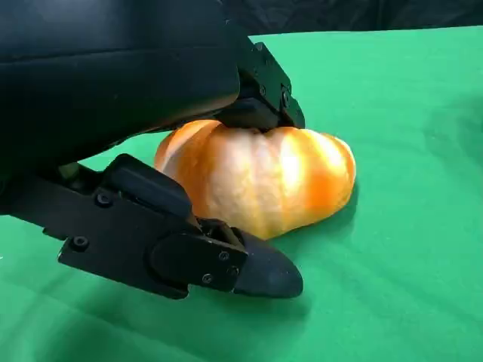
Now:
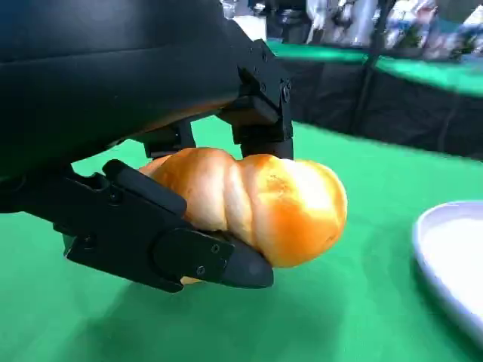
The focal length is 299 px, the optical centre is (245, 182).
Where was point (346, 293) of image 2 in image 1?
[415, 176]
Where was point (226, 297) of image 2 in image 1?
hidden
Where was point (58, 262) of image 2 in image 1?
hidden
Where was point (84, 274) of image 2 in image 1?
hidden
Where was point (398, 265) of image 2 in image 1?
[468, 140]
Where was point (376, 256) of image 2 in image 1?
[440, 135]
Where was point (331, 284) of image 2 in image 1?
[396, 170]
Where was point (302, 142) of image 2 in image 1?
[326, 47]
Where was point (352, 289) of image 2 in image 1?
[420, 171]
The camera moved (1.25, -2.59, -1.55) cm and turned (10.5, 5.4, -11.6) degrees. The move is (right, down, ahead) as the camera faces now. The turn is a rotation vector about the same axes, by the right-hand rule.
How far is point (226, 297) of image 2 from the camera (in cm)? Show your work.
Same point in image 1: hidden, so can't triangulate
Depth by eye: about 18.2 cm
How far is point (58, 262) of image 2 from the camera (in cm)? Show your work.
Same point in image 1: hidden, so can't triangulate
Depth by eye: about 19.9 cm
